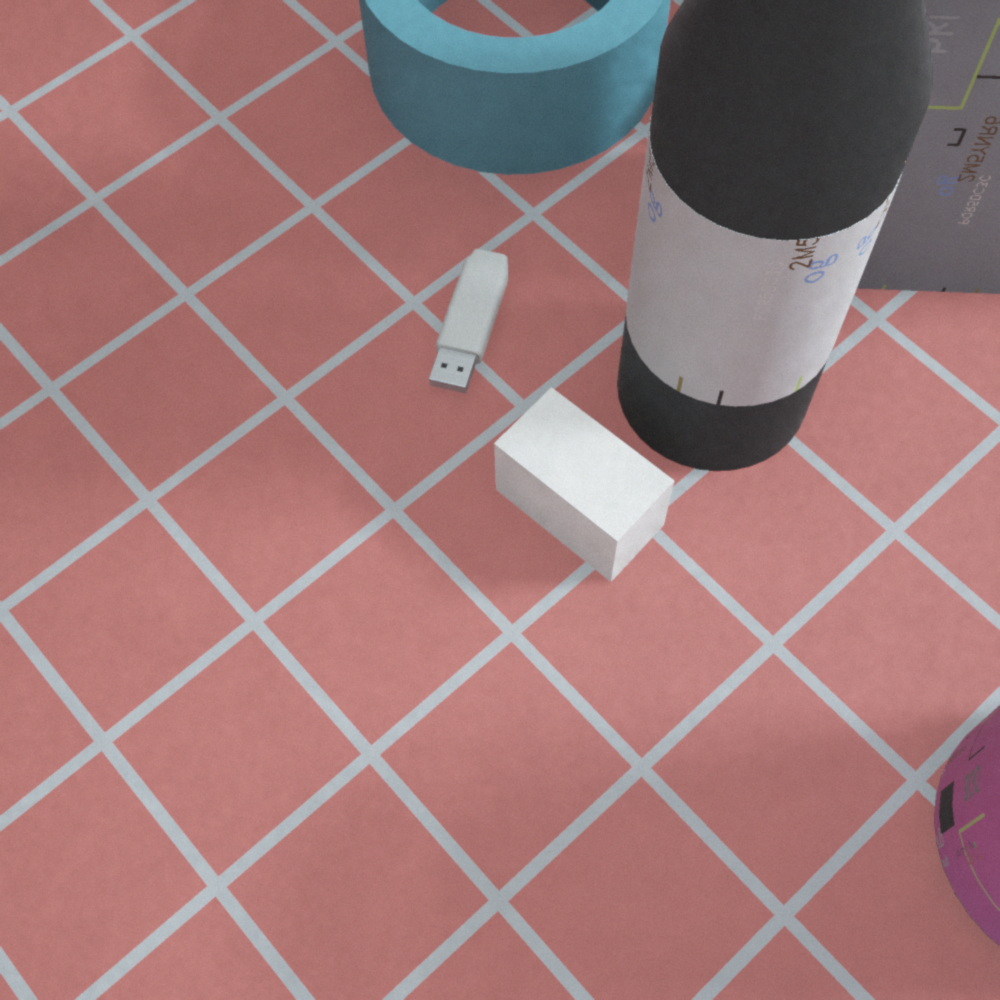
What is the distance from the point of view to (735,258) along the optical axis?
1.008 ft

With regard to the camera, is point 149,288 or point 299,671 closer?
point 299,671

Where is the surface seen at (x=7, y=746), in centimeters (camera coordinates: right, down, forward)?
(-13.7, 6.9, 36.7)

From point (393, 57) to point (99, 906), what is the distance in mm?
272

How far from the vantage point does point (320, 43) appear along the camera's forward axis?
47.9 centimetres

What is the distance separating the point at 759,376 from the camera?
0.352 metres

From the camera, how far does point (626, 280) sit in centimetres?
43.2

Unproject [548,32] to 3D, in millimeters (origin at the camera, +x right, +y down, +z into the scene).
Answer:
(18, -170, 480)

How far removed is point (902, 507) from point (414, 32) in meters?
0.211

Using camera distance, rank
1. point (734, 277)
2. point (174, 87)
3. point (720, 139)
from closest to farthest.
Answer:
point (720, 139) → point (734, 277) → point (174, 87)

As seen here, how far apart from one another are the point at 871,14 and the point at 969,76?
103 mm

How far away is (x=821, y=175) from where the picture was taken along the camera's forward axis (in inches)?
10.95

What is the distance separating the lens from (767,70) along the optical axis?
26.4 centimetres

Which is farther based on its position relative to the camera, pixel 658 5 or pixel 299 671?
pixel 658 5

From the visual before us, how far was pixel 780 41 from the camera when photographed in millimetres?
259

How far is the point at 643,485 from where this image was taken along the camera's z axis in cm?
36.7
